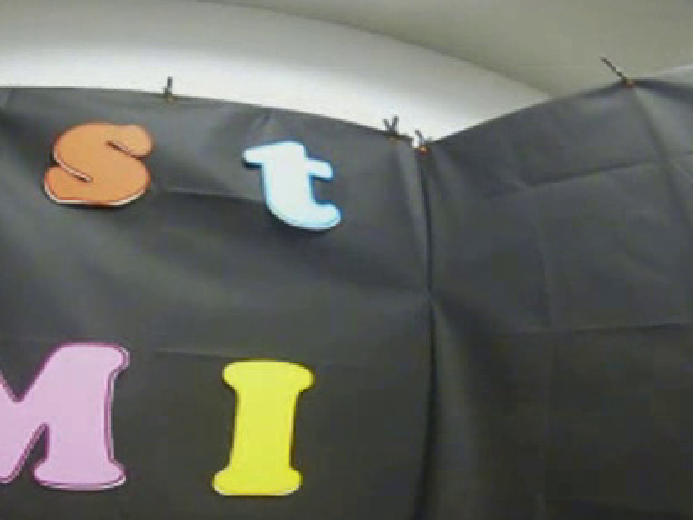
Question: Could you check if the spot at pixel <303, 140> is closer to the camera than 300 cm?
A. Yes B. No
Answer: A. Yes

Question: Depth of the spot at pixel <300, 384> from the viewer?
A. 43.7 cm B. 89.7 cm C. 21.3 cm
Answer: B. 89.7 cm

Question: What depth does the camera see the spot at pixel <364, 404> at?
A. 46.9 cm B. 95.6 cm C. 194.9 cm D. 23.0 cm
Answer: B. 95.6 cm

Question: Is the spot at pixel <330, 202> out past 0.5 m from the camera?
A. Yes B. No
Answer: A. Yes

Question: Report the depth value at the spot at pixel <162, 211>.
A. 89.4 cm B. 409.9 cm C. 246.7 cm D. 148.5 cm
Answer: A. 89.4 cm

